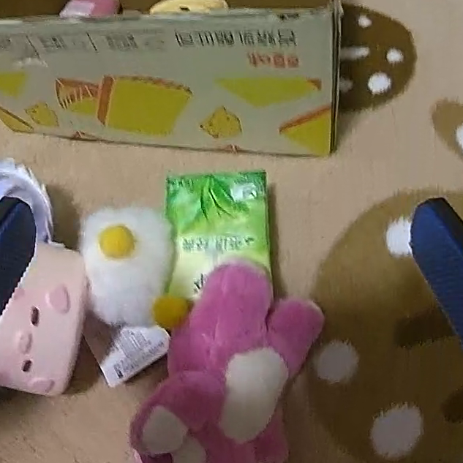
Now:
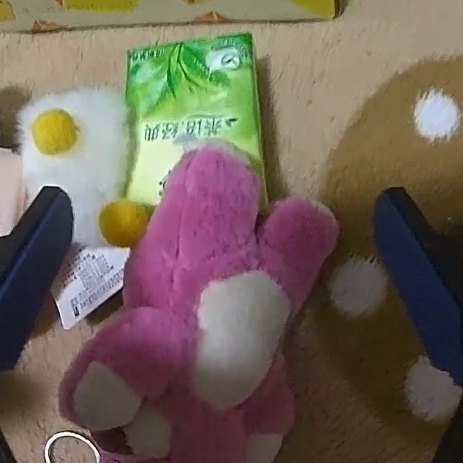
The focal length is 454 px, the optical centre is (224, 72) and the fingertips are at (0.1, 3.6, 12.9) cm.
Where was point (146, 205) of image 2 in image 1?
[186, 299]
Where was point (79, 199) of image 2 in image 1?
[132, 292]
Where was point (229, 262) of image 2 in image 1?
[248, 341]
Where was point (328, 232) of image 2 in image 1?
[316, 323]
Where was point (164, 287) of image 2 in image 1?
[203, 357]
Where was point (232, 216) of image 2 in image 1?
[252, 310]
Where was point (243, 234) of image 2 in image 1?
[259, 323]
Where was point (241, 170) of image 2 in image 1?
[260, 279]
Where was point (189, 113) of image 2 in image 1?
[218, 232]
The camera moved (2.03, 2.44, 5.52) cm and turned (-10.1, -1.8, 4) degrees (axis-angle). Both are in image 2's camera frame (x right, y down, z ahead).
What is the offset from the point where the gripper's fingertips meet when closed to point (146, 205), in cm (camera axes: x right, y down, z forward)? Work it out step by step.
Same point in image 1: (186, 299)
Lens distortion: large, but it has little effect on this depth
Corrected for the turn = (186, 299) rotated by (10.1, 1.8, -4) degrees = (215, 207)
Shift in x = 215 - 146 = 69 px
Pixels from centre = 215 - 224 = -9 px
Depth = (focal length * move right - pixels from centre * move ahead) / shift = (454 * 2.03 - (-9) * 5.52) / 69 = (921.62 - (-49.68)) / 69 = 971.3 / 69 = 14.1 cm
Right of the camera ≈ -2.5 cm
Down from the camera ≈ 4.3 cm
From the fingertips = (right, down, depth) - fingertips = (-2.5, 4.3, 14.1) - (0.1, 3.6, 12.9) = (-2.6, 0.7, 1.2) cm
Would the fingertips close on that exact spot? maybe
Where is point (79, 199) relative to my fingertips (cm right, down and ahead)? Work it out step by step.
Same point in image 1: (132, 292)
Lens distortion: large, but it has little effect on this depth
Corrected for the turn = (132, 292) rotated by (10.1, 1.8, -4) degrees = (164, 204)
Shift in x = 164 - 79 = 85 px
Pixels from centre = 164 - 224 = -60 px
Depth = (focal length * move right - pixels from centre * move ahead) / shift = (454 * 2.03 - (-60) * 5.52) / 85 = (921.62 - (-331.2)) / 85 = 1252.82 / 85 = 14.7 cm
Right of the camera ≈ -5.0 cm
Down from the camera ≈ 4.4 cm
From the fingertips = (right, down, depth) - fingertips = (-5.0, 4.4, 14.7) - (0.1, 3.6, 12.9) = (-5.1, 0.8, 1.8) cm
Would the fingertips close on that exact spot? no
